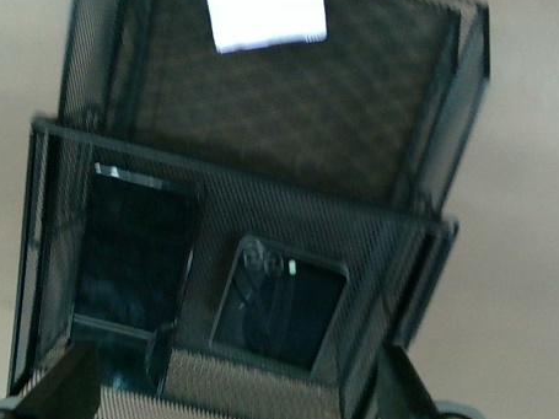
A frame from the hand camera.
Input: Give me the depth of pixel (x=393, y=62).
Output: 38.1 centimeters
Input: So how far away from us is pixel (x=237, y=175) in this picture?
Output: 27.6 centimeters
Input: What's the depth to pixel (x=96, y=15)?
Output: 29.6 centimeters
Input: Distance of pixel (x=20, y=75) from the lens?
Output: 39.9 centimeters
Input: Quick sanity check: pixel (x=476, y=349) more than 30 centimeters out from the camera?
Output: yes
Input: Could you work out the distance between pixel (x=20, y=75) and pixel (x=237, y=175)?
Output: 25.3 centimeters
